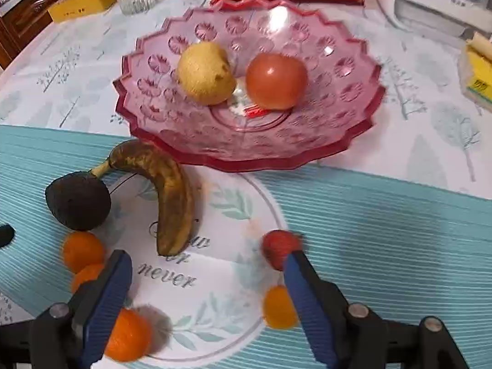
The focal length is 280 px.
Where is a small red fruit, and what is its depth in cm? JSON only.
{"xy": [279, 243], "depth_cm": 20.2}
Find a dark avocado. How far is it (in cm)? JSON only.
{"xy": [77, 200], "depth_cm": 22.9}
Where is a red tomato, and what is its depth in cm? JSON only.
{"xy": [275, 80], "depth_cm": 25.5}
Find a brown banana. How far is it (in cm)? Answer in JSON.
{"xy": [172, 202], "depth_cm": 23.4}
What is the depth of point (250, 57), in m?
0.337
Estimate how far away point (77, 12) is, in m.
0.539
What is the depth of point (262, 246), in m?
0.217
